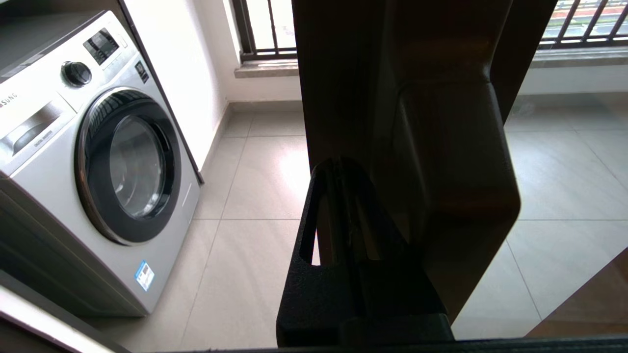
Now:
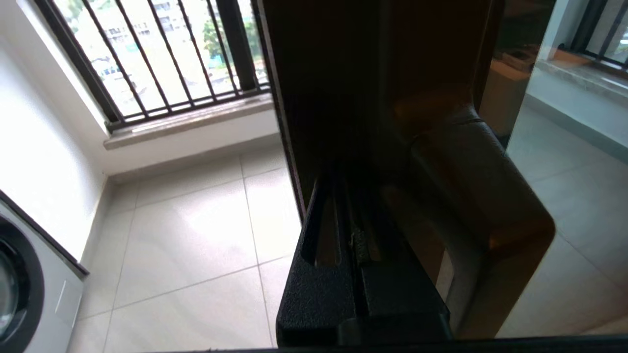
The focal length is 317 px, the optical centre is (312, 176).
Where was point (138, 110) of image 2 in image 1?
[271, 46]
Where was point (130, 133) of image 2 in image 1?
[259, 67]
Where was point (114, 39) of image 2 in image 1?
out of view
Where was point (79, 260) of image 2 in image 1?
[200, 169]
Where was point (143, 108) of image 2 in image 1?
[276, 45]
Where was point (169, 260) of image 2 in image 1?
[272, 191]
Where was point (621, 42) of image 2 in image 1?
out of view
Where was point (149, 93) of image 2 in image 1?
[282, 31]
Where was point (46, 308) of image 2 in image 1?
[178, 201]
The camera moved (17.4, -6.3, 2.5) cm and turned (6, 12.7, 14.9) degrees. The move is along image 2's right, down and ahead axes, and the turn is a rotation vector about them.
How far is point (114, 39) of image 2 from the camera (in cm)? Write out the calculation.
Match in image 1: out of view, so can't triangulate
Depth ≈ 170.9 cm
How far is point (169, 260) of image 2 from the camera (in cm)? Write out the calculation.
Match in image 1: (272, 191)
Lens distortion: small
Without the rotation = (272, 191) rotated by (-6, -12.7, -14.9) degrees = (207, 246)
Parallax in x = 207 - 169 = 38 px
Pixels from centre = 207 - 312 = -105 px
Depth = (focal length · move right - pixels from centre · move ahead) / parallax = (317 · 17.4 - (-105) · 2.5) / 38 = (5515.8 - (-262.5)) / 38 = 5778.3 / 38 = 152.1 cm
